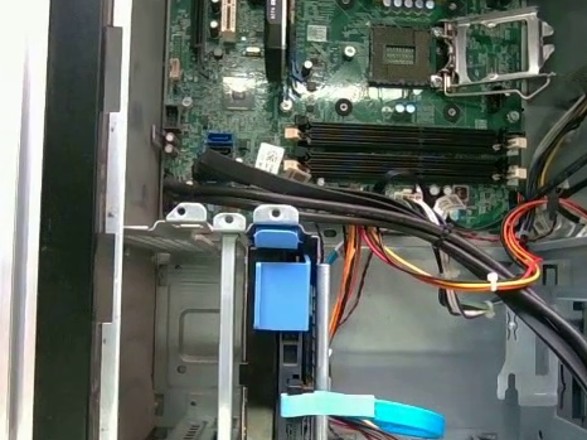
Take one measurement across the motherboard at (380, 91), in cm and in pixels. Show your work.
True span ≈ 23.1 cm
Edges: (165, 87), (510, 94)
Apparent span = √((510 − 165)² + (94 − 87)²) = 345 px
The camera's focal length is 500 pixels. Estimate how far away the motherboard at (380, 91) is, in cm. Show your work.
Depth = focal length × true span / apparent span = 500 × 23.1 / 345 = 33.5 cm
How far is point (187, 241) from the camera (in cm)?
25.8
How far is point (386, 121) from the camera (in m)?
0.338
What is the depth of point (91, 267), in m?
0.172
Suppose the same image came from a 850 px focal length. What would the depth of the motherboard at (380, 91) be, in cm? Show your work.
Depth = focal length × true span / apparent span = 850 × 23.1 / 345 = 56.9 cm
